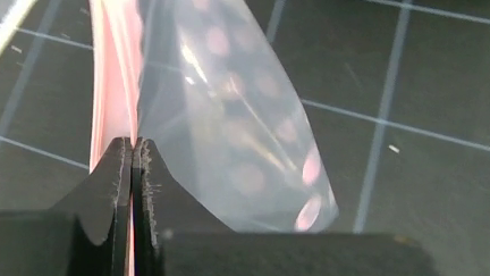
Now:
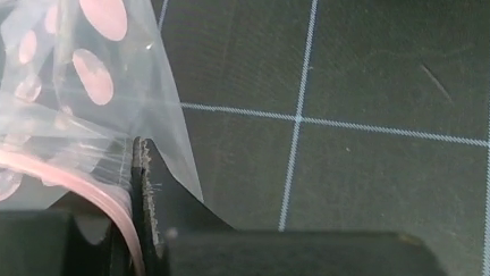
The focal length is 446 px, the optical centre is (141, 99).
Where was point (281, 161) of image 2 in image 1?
hidden
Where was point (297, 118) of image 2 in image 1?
hidden
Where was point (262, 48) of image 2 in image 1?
hidden
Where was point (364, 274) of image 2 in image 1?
on the gripper
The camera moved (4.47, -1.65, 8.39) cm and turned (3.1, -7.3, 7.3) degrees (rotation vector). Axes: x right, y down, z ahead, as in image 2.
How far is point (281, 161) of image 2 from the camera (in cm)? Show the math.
Same point in image 1: hidden, so can't triangulate
Depth by eye ~ 27.9 cm
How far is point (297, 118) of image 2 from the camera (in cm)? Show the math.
Same point in image 1: hidden, so can't triangulate
Depth by eye ~ 28.3 cm
